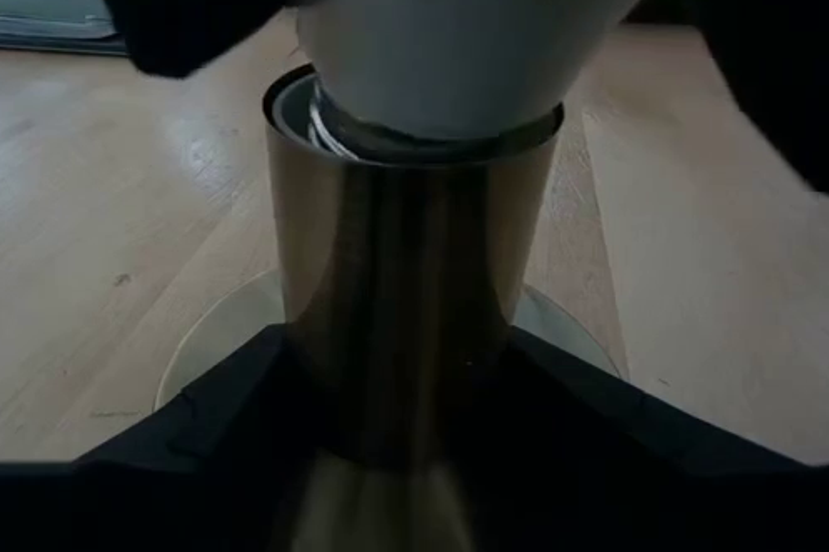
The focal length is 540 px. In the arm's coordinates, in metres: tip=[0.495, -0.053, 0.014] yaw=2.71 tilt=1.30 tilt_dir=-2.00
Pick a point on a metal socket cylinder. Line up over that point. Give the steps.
Metal socket cylinder: pixel (406, 269)
Going straight down, the gripper lands at: (386, 421)
Gap right in the image ~ -0.002 m
Gap up in the image ~ -0.021 m (measured parallel to the ground, though from here the point appears above the landing spot)
Image right, in the arm's axes = (cos(yaw), sin(yaw)) = (cos(2.71), sin(2.71)) = (-0.908, 0.418)
Image up, in the arm's axes = (-sin(yaw), cos(yaw)) = (-0.418, -0.908)
Move = gap right * image right + gap up * image up = -0.002 * (-0.908, 0.418) + (-0.021) * (-0.418, -0.908) = (0.011, 0.018) m
Goal = tip + move = (0.495, -0.053) + (0.011, 0.018) = (0.506, -0.035) m
Length of the move = sqrt(0.011**2 + 0.018**2) = 0.021 m
Lined up before moving (within 0.02 m)? 0.021 >= 0.02, so no
